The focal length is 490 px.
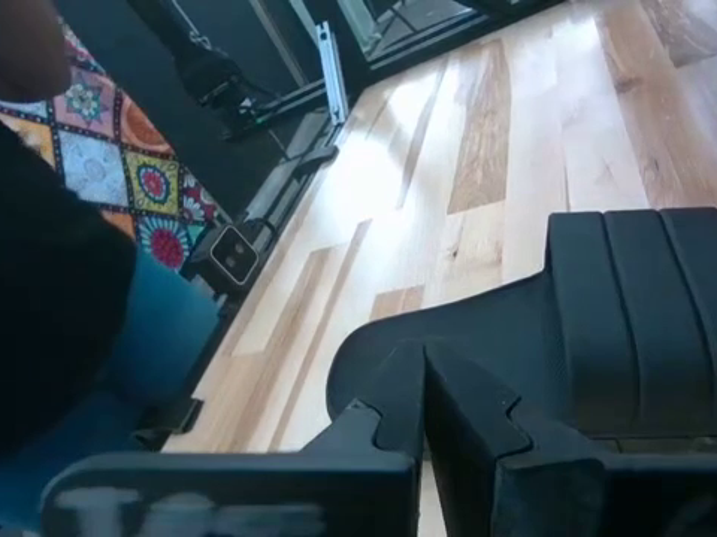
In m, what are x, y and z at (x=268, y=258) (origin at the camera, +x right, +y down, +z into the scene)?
(-0.088, -0.009, 0.476)

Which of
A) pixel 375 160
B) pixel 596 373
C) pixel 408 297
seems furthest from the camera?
pixel 375 160

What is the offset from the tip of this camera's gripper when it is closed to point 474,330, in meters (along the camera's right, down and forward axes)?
(0.042, 0.011, 0.126)

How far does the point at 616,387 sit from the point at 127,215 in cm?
236.2

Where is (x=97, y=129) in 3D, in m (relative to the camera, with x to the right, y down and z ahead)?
(-1.161, -0.623, 2.192)

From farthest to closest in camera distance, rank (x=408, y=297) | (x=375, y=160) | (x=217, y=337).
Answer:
(x=375, y=160) → (x=217, y=337) → (x=408, y=297)

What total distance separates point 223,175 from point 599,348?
2842 mm

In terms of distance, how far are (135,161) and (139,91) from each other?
406mm

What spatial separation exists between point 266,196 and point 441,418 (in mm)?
516

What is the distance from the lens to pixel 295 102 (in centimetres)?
83.5

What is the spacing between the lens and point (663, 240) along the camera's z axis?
0.604 feet

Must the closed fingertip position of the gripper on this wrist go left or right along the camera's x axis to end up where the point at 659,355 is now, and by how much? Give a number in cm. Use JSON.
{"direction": "right", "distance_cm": 8.7}

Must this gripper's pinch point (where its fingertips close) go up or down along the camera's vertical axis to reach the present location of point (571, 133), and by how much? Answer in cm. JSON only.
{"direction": "up", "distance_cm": 12.4}

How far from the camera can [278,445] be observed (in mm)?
279

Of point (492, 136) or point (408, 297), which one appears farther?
point (492, 136)

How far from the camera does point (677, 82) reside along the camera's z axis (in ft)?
1.142

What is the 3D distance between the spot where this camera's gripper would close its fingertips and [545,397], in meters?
0.107

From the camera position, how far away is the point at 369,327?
0.869ft

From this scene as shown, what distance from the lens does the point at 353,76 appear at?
730 millimetres

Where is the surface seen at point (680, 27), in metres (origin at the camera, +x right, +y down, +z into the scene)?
(0.277, -0.208, 0.405)

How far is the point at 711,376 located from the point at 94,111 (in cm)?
253.1

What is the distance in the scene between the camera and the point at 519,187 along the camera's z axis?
0.349 m

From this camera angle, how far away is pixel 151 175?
2386mm

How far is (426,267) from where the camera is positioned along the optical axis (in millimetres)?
332

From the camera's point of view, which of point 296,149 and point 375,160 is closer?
point 375,160

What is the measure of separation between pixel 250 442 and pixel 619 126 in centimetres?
33.3

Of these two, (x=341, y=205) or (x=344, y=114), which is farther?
(x=344, y=114)
